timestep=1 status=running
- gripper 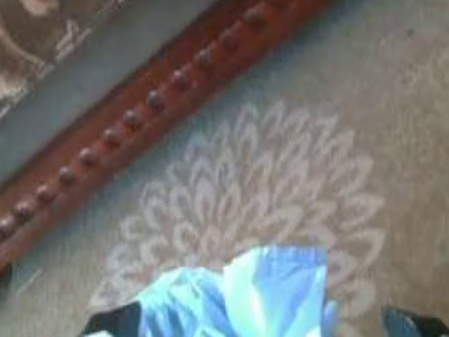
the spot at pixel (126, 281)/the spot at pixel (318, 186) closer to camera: spot at pixel (318, 186)
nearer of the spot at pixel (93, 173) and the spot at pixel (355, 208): spot at pixel (355, 208)
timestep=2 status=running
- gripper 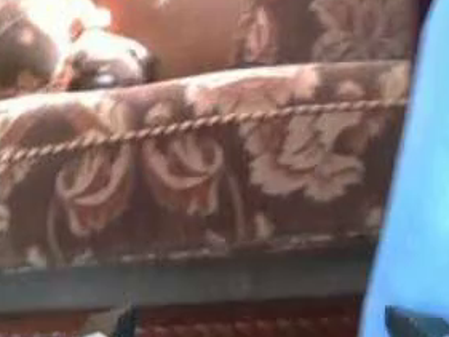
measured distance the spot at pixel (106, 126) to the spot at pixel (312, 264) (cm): 41.7
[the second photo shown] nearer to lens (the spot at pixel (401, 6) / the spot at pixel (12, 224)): spot at pixel (12, 224)
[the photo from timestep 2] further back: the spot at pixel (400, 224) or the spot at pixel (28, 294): spot at pixel (28, 294)
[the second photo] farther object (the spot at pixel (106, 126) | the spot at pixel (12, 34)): spot at pixel (12, 34)
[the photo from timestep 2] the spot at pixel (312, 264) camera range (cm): 96.9
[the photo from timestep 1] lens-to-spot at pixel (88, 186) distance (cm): 76.4
